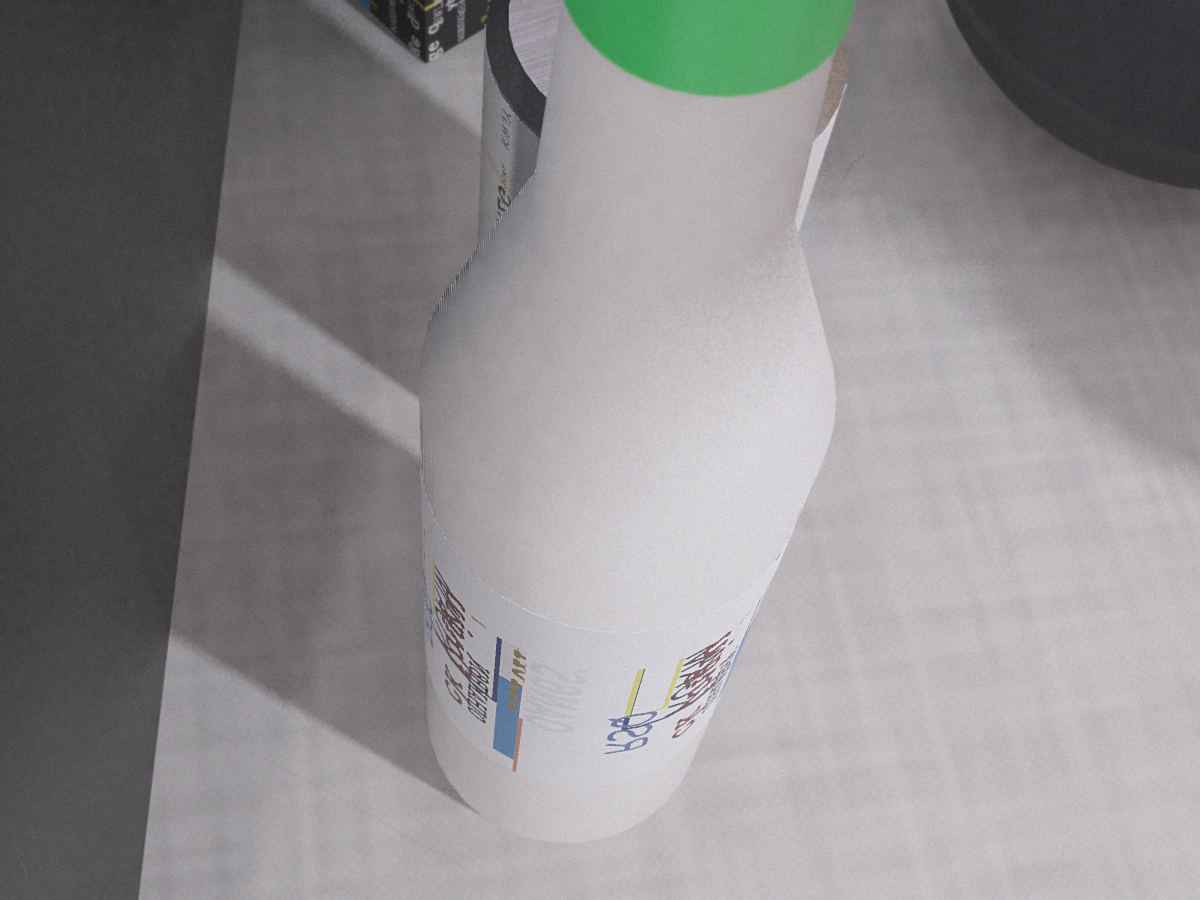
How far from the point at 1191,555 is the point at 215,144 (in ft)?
0.845

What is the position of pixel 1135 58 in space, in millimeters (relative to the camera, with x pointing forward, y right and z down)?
(453, 152, -111)

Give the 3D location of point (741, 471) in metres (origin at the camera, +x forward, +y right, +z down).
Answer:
(0.207, 0.018, 0.003)

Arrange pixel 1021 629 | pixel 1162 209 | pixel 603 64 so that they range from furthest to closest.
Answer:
pixel 1162 209 → pixel 1021 629 → pixel 603 64

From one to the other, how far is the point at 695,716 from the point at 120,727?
0.108 meters

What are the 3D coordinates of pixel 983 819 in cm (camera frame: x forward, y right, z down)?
(34.4, 8.3, 8.0)

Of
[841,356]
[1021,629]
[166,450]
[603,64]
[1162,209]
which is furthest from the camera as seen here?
[1162,209]

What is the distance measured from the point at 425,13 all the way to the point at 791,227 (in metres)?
0.254

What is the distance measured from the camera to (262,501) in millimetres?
366

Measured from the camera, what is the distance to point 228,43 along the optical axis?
0.412 m

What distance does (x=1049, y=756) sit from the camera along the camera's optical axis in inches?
13.88

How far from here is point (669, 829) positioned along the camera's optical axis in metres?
0.337

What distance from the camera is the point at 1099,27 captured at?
457 millimetres

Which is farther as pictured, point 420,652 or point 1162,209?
point 1162,209

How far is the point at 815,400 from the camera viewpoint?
8.48 inches

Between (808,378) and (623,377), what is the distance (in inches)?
1.20

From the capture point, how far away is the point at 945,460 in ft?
1.270

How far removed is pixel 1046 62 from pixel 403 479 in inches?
8.71

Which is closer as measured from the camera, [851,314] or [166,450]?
[166,450]

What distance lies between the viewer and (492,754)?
0.297 meters

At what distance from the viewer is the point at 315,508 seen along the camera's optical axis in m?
0.366

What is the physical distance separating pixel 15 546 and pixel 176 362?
0.127 meters
